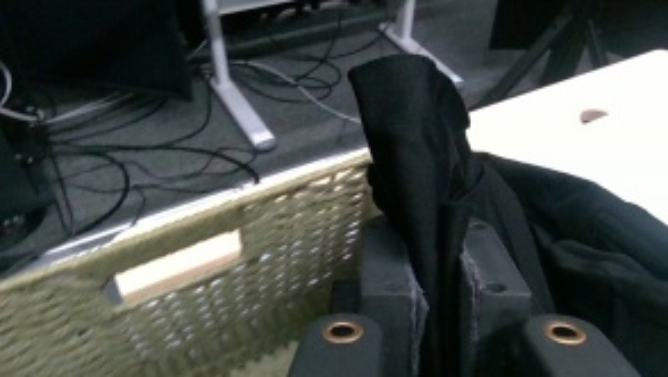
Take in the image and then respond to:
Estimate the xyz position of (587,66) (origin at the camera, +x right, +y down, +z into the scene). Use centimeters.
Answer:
(92.5, -44.4, 174.5)

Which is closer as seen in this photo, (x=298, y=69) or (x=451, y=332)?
(x=451, y=332)

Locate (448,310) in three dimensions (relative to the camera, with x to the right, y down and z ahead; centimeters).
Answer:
(2.1, 2.2, 8.5)

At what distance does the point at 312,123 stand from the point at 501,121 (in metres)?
1.098

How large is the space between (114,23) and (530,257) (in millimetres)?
1476

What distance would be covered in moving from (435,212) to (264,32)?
6.819 ft

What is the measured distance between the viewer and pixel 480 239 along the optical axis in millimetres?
93

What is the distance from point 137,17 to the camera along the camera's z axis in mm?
1372

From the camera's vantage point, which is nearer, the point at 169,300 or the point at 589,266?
the point at 589,266

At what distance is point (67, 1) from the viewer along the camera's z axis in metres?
1.357

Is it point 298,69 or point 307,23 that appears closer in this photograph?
point 298,69

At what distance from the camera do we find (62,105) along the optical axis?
166.6cm

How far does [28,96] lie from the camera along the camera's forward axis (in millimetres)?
1481

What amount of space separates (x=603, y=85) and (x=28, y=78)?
1.497 m

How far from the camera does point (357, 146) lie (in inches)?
60.96

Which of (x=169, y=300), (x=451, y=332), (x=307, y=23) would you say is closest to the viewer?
(x=451, y=332)

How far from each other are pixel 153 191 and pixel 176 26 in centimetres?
45.0

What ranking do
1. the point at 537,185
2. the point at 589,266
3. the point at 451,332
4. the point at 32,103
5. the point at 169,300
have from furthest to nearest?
1. the point at 32,103
2. the point at 169,300
3. the point at 537,185
4. the point at 589,266
5. the point at 451,332

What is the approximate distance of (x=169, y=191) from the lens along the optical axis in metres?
1.401

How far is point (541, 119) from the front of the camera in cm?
57.7

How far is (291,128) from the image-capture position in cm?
160.9

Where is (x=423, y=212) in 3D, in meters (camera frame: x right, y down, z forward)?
(0.016, 0.004, 0.088)

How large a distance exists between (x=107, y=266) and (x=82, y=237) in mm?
1136
